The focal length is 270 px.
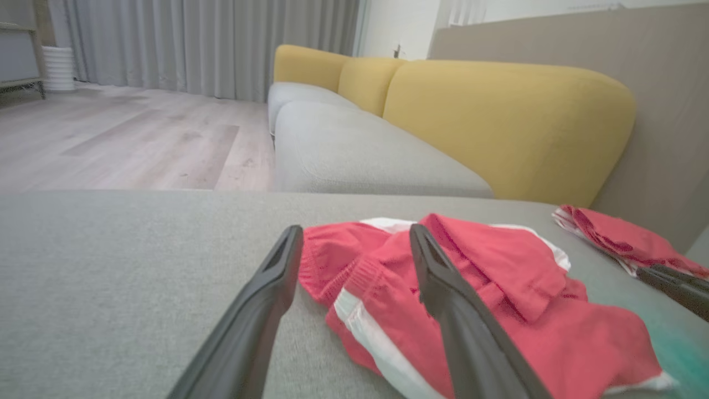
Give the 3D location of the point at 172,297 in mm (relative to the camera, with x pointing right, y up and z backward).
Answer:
(-135, -64, -197)

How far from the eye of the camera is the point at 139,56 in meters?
2.788

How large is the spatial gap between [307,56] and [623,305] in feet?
9.090

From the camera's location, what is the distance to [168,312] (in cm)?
18.6

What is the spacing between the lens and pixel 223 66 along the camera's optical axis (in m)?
3.018

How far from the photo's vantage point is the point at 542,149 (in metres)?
0.693

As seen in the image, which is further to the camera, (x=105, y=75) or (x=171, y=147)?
(x=105, y=75)

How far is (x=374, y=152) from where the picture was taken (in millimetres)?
727

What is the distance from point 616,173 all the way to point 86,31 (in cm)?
422.5

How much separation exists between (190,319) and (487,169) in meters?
0.865

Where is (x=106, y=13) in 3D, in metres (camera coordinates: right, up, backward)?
(-2.471, 1.979, -2.524)

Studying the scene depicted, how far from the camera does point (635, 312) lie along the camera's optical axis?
280 mm

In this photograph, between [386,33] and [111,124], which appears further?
[386,33]

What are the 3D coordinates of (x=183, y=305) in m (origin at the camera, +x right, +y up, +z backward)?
(-0.123, -0.068, -0.193)

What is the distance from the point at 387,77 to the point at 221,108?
1799 millimetres

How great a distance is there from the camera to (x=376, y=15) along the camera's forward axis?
2.609 meters

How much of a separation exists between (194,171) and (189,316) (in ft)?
4.216

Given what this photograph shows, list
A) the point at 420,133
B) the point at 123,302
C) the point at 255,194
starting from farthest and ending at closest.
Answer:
the point at 420,133 > the point at 255,194 > the point at 123,302

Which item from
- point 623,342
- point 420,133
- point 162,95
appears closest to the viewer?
point 623,342

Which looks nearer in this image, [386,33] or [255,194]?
[255,194]

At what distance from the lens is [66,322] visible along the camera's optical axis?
0.543ft

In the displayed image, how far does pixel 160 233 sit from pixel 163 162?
1295 millimetres

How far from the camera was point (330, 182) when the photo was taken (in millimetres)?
593
